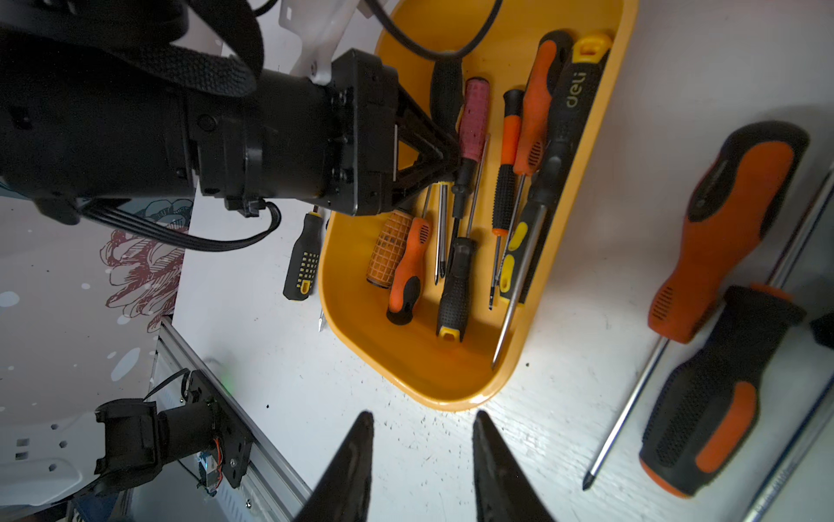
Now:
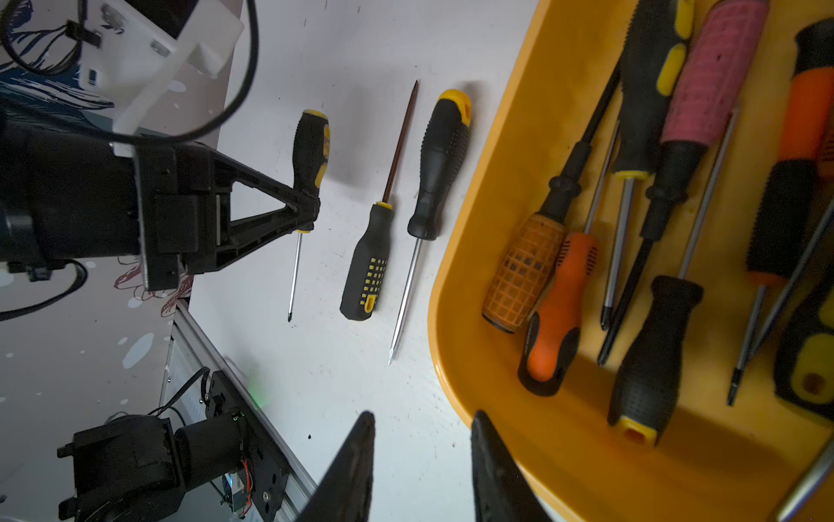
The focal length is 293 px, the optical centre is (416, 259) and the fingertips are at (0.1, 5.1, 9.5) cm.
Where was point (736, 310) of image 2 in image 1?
[491, 253]
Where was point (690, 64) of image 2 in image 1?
[466, 115]
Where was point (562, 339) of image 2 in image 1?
[405, 283]
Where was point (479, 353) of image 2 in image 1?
[359, 300]
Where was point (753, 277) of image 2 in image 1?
[494, 232]
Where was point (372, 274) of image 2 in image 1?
[306, 264]
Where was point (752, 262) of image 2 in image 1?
[494, 223]
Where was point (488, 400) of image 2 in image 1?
[361, 329]
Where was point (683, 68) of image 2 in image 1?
[462, 118]
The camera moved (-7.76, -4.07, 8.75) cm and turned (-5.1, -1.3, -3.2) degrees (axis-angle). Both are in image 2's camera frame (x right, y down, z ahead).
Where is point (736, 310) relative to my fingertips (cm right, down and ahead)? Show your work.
In image 1: (491, 253)
Lens distortion: small
With the camera's turn undone = (491, 253) rotated by (5.1, 1.3, 3.2) degrees = (499, 231)
Shift in x = 499 - 736 = -237 px
Pixels from centre = 499 - 416 = 83 px
Depth = (focal length * move right - pixels from centre * move ahead) / shift = (293 * (-7.76) - 83 * 8.75) / (-237) = (-2273.68 - 726.25) / (-237) = -2999.93 / (-237) = 12.7 cm
Right of the camera = (x - centre x) * depth / focal length = (736 - 416) * 12.7 / 293 = 13.9 cm
Down from the camera = (y - centre y) * depth / focal length = (310 - 259) * 12.7 / 293 = 2.2 cm
From the fingertips = (right, down, depth) - fingertips = (13.9, 2.2, 12.7) - (0.1, 5.1, 9.5) = (13.8, -2.9, 3.2) cm
Is that point where the fingertips would close? no
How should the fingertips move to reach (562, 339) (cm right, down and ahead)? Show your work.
In image 1: (405, 283)
Lens distortion: small
With the camera's turn undone = (405, 283) rotated by (5.1, 1.3, 3.2) degrees = (411, 256)
Shift in x = 411 - 562 = -151 px
Pixels from centre = 411 - 416 = -5 px
Depth = (focal length * move right - pixels from centre * move ahead) / shift = (293 * (-7.76) - (-5) * 8.75) / (-151) = (-2273.68 - (-43.75)) / (-151) = -2229.93 / (-151) = 14.8 cm
Right of the camera ~ 7.4 cm
Down from the camera ~ 3.8 cm
From the fingertips = (right, down, depth) - fingertips = (7.4, 3.8, 14.8) - (0.1, 5.1, 9.5) = (7.3, -1.3, 5.3) cm
Is that point where the fingertips would close? no
